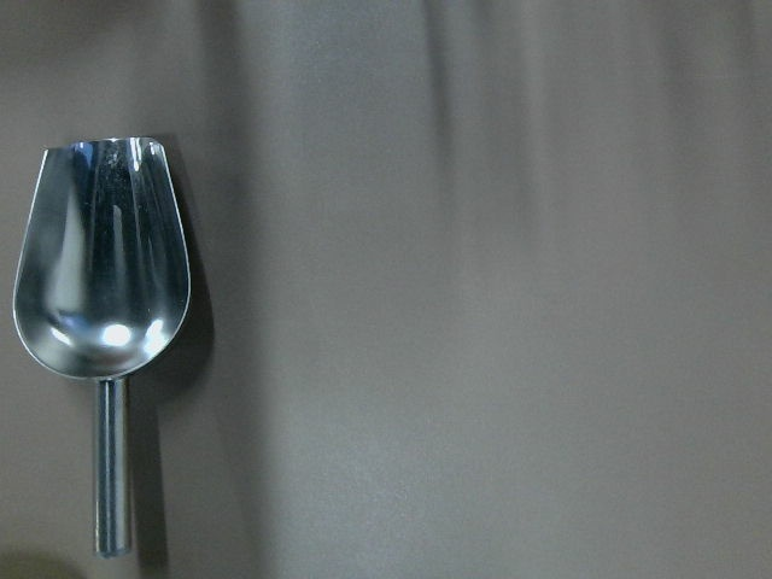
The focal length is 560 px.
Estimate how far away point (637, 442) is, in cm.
35.0
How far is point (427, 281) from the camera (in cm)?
34.6
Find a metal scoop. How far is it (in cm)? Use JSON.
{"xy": [103, 276], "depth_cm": 30.9}
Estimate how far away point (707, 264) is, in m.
0.352
